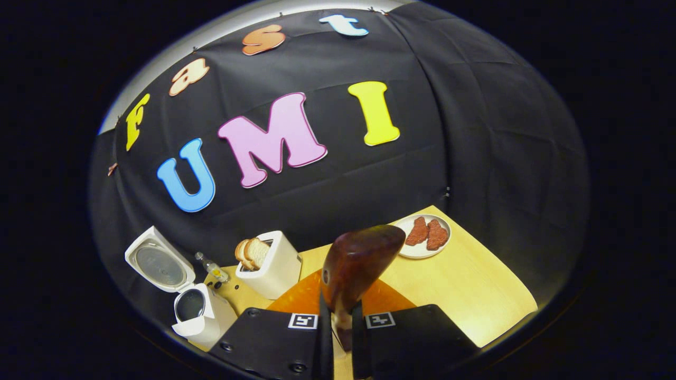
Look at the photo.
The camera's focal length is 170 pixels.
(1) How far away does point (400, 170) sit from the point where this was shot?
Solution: I'd estimate 27.0in.
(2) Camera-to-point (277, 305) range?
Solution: I'd say 2.8in.
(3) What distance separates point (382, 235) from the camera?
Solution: Somewhere near 3.0in.
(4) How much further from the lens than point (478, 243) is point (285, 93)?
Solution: Roughly 5.4in.
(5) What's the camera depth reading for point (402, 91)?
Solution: The depth is 21.9in.
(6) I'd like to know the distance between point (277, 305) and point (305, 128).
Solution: About 23.2in, straight-line.
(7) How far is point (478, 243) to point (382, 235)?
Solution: Approximately 19.1in.
